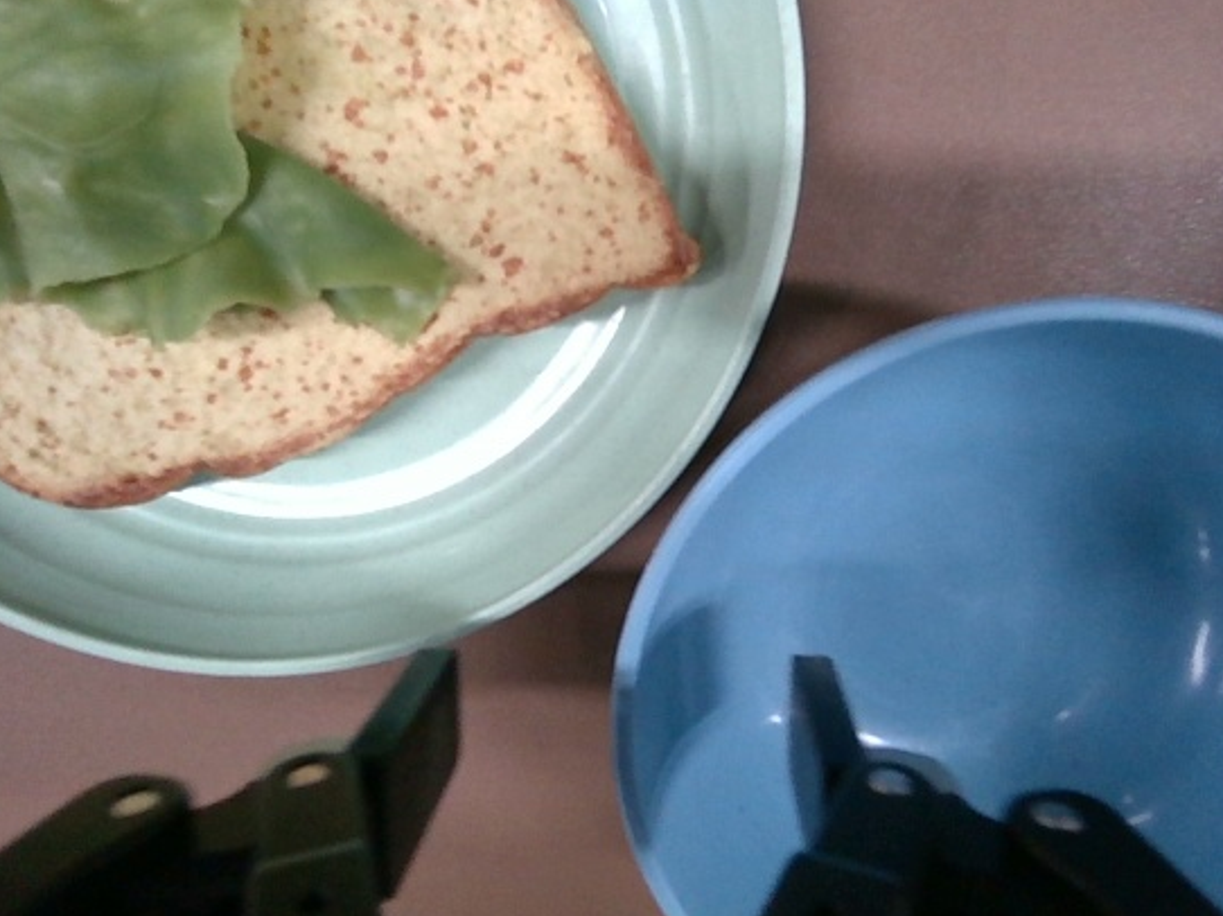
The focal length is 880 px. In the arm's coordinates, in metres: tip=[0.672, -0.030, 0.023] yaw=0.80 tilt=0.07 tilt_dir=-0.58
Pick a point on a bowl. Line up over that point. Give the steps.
Bowl: at (1032, 562)
Spot straight below the gripper: (622, 723)
Gap right in the image ≈ 0.087 m
Gap up in the image ≈ 0.021 m
Image right, in the arm's axes = (cos(yaw), sin(yaw)) = (cos(0.80), sin(0.80)) = (0.697, 0.717)
Image up, in the arm's axes = (-sin(yaw), cos(yaw)) = (-0.717, 0.697)
Move = gap right × image right + gap up × image up = 0.087 × (0.697, 0.717) + 0.021 × (-0.717, 0.697) = (0.046, 0.077) m
New position = tip + move = (0.672, -0.030) + (0.046, 0.077) = (0.718, 0.047) m
Distance to move = √(0.046² + 0.077²) = 0.090 m
Lined up already (within 0.02 m)? 0.090 ≥ 0.02, so no
